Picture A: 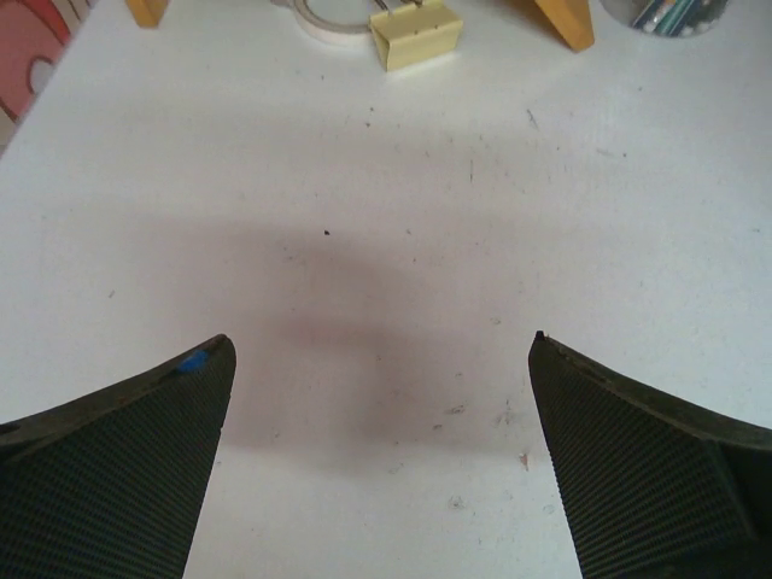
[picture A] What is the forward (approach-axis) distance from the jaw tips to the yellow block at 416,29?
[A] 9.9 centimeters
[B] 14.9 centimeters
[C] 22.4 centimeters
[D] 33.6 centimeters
C
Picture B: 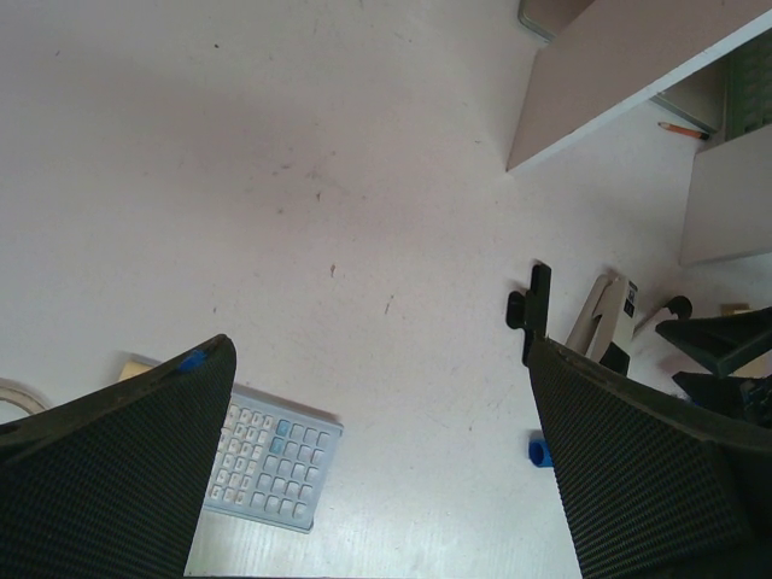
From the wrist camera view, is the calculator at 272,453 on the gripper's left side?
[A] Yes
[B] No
A
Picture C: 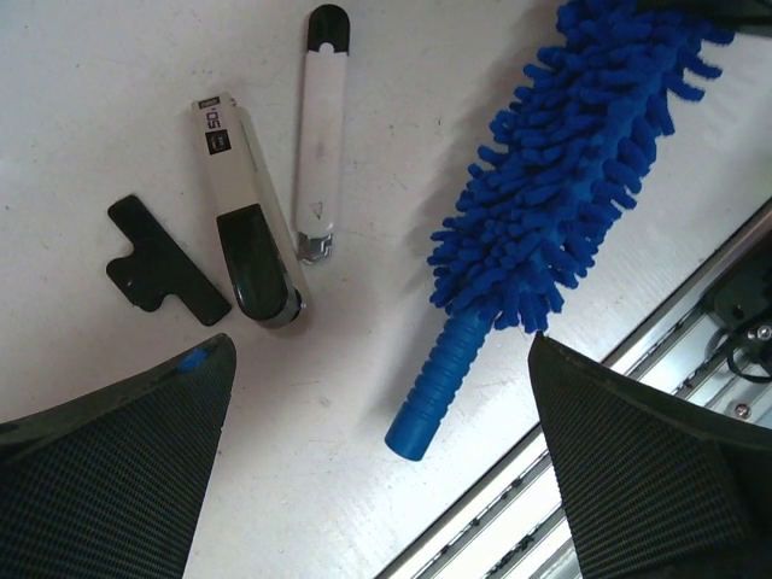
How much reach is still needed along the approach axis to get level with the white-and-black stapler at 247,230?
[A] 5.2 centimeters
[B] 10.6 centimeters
B
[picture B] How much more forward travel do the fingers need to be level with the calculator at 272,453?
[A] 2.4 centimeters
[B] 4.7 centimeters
B
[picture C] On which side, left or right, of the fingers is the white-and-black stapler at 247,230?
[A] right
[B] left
B
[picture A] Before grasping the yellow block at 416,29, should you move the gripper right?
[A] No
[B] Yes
B
